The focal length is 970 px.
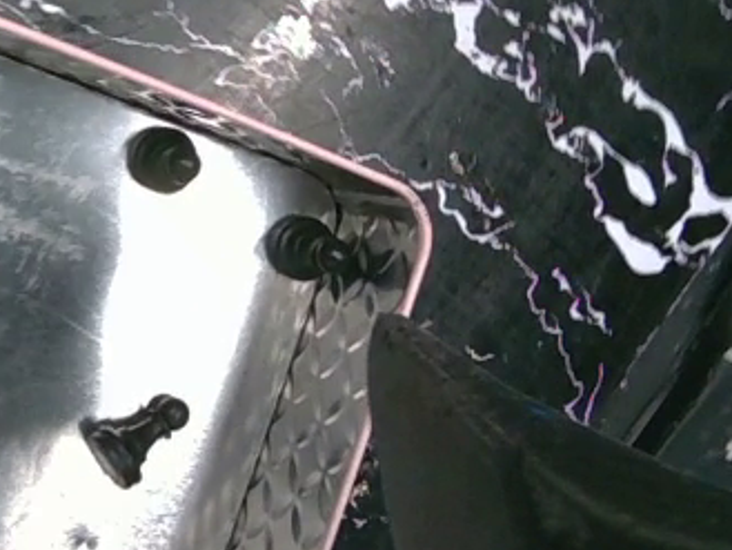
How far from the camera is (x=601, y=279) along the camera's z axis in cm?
29.3

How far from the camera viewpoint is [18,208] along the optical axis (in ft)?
0.691

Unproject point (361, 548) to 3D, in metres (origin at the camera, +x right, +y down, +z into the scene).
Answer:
(-0.003, 0.074, 0.270)

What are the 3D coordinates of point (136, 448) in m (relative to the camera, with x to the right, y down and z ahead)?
(-0.055, 0.041, 0.227)

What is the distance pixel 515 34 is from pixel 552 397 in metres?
0.103

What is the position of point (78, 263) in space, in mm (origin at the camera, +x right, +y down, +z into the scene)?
(-67, -2, 219)

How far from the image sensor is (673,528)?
7.2 centimetres

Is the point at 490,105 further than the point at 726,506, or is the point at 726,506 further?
the point at 490,105

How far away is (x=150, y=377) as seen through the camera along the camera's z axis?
0.757ft

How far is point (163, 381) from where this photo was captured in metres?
0.233

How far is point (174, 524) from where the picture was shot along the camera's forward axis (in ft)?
0.785

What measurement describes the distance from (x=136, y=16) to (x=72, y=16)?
0.61 inches

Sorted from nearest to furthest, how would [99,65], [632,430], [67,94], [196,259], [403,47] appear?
1. [99,65]
2. [67,94]
3. [196,259]
4. [403,47]
5. [632,430]

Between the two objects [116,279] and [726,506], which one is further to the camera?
[116,279]

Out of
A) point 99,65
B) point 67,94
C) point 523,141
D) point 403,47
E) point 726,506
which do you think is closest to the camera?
point 726,506

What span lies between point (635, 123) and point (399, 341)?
0.180 m

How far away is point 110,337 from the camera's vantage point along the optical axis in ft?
0.738

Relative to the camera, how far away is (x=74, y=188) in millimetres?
216

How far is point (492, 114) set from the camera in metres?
0.269

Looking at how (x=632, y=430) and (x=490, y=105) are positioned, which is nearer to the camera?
(x=490, y=105)

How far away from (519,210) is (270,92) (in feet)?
0.263

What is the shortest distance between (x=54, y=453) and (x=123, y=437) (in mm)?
17

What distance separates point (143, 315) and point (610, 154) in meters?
0.142
